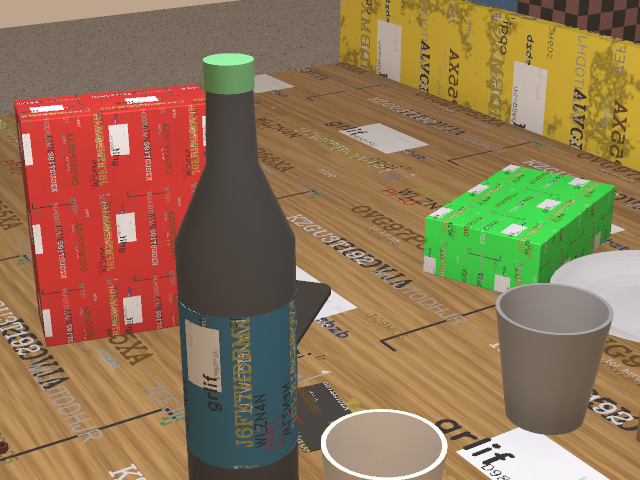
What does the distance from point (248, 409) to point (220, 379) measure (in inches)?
1.09

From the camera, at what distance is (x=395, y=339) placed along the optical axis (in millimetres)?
950

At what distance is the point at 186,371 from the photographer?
698 millimetres

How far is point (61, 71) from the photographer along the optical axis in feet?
13.994

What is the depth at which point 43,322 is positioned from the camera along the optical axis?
3.065 feet

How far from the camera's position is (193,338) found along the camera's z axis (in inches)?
26.73

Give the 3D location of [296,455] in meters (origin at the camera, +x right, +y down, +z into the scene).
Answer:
(-0.016, 0.146, 0.736)

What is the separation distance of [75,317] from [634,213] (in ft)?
2.096

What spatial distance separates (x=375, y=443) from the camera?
2.156 ft

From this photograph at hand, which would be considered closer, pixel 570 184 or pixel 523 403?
pixel 523 403

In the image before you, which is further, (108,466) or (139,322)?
(139,322)

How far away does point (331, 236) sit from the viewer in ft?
3.816

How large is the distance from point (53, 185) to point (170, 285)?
0.139 meters

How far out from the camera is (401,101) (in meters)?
1.643

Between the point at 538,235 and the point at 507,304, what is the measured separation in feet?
0.657

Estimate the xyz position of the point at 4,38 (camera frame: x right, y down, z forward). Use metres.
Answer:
(-1.396, -0.892, 4.807)

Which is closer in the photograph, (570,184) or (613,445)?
(613,445)
